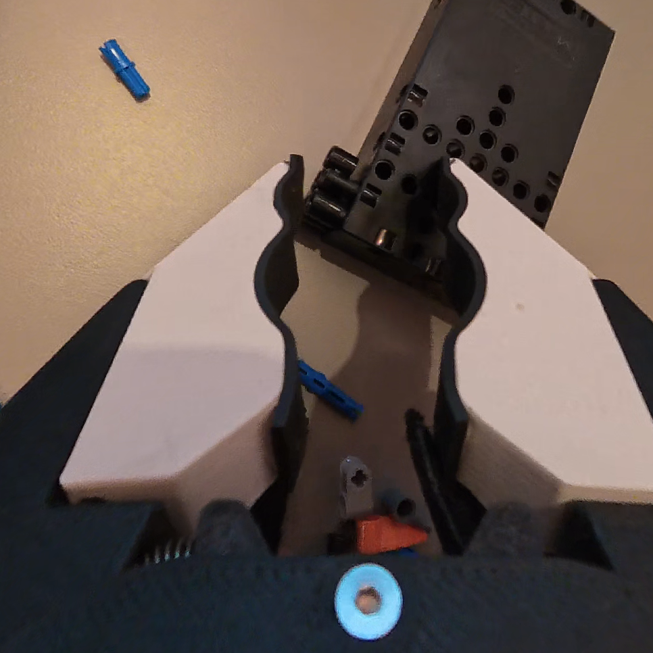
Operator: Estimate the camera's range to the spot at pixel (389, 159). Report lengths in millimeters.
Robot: roughly 141 mm
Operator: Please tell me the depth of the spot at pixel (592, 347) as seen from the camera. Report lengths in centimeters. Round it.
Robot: roughly 8 cm
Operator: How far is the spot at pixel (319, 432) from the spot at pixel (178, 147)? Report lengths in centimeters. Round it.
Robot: roughly 9 cm
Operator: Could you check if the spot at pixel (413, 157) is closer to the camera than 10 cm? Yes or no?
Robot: no
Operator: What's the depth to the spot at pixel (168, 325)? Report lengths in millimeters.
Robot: roughly 88 mm
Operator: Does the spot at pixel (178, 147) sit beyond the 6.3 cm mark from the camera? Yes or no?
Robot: yes
